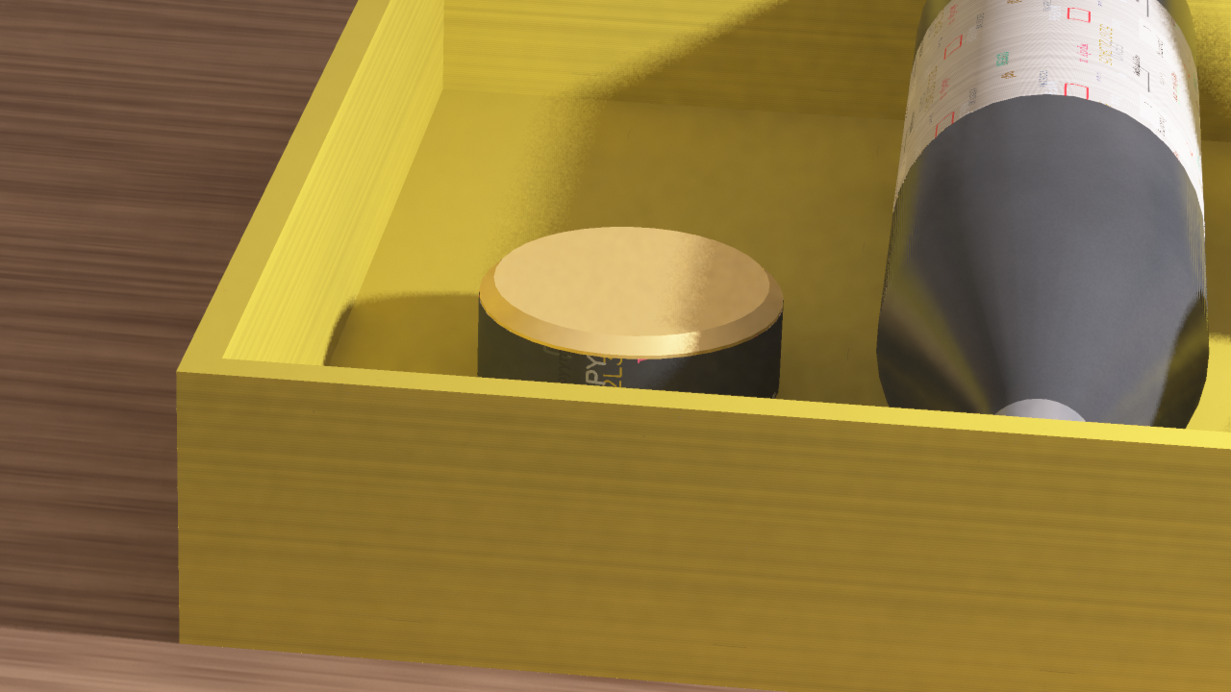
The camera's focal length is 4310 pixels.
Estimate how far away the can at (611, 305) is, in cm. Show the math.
Actual size ≈ 8.4 cm
Endpoints: (479, 296), (781, 318)
Apparent size = sqrt((781 - 479)^2 + (318 - 296)^2) = 303 px
Depth = focal length * actual size / apparent size = 4310 * 8.4 / 303 = 119.5 cm
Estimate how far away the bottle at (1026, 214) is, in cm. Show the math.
Actual size ≈ 8.5 cm
Endpoints: (892, 214), (1203, 214)
Apparent size = 1203 - 892 = 311 px
Depth = focal length * actual size / apparent size = 4310 * 8.5 / 311 = 117.8 cm
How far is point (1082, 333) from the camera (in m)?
1.10
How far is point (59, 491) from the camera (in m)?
1.16
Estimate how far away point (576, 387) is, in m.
1.05
